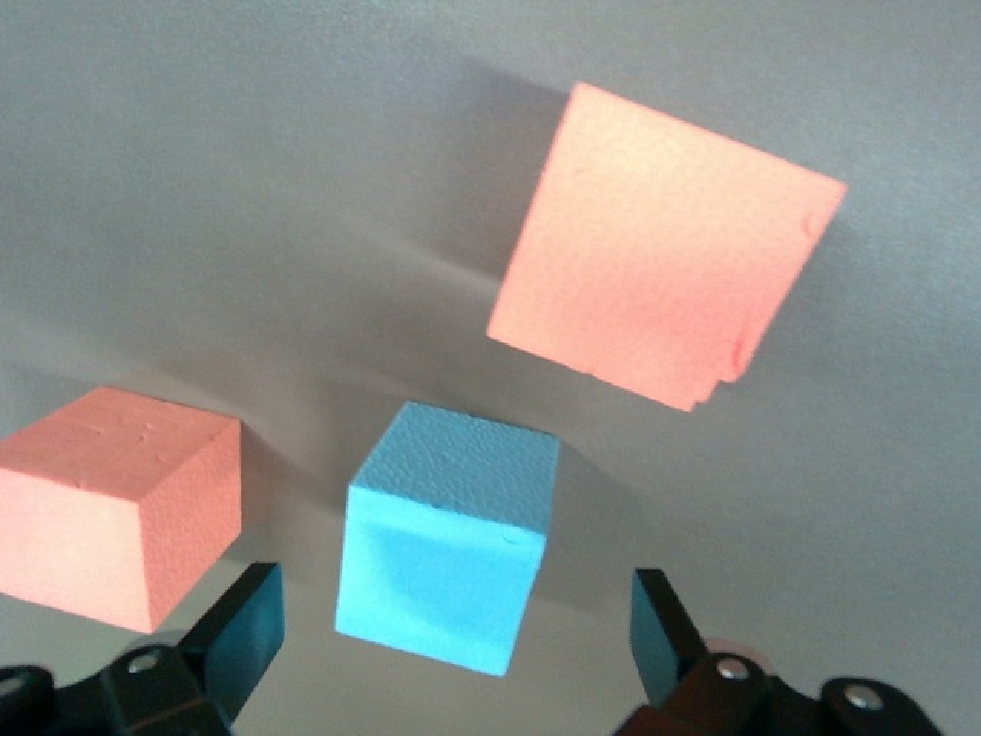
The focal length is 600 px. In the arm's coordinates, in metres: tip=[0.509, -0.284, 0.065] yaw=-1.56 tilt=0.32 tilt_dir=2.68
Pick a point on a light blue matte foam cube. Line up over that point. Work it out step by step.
Light blue matte foam cube: at (451, 494)
Spot straight below the gripper: (467, 565)
Error right in the image ≈ -0.006 m
Error up in the image ≈ 0.019 m
Image right, in the arm's axes = (cos(yaw), sin(yaw)) = (cos(-1.56), sin(-1.56)) = (0.011, -1.000)
Image up, in the arm's axes = (-sin(yaw), cos(yaw)) = (1.000, 0.011)
Move = error right * image right + error up * image up = -0.006 * (0.011, -1.000) + 0.019 * (1.000, 0.011) = (0.019, 0.006) m
New position = tip + move = (0.509, -0.284) + (0.019, 0.006) = (0.528, -0.278) m
Distance to move = sqrt(0.019^2 + 0.006^2) = 0.01992 m
Lined up already (within 0.02 m)? 0.01992 < 0.02, so yes
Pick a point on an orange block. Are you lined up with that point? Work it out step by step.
Orange block: at (120, 489)
Spot straight below the gripper: (467, 565)
Error right in the image ≈ -0.117 m
Error up in the image ≈ 0.014 m
Image right, in the arm's axes = (cos(yaw), sin(yaw)) = (cos(-1.56), sin(-1.56)) = (0.011, -1.000)
Image up, in the arm's axes = (-sin(yaw), cos(yaw)) = (1.000, 0.011)
Move = error right * image right + error up * image up = -0.117 * (0.011, -1.000) + 0.014 * (1.000, 0.011) = (0.013, 0.117) m
New position = tip + move = (0.509, -0.284) + (0.013, 0.117) = (0.522, -0.167) m
Distance to move = sqrt(0.013^2 + 0.117^2) = 0.118 m
Lined up (within 0.02 m)? 0.118 >= 0.02, so no
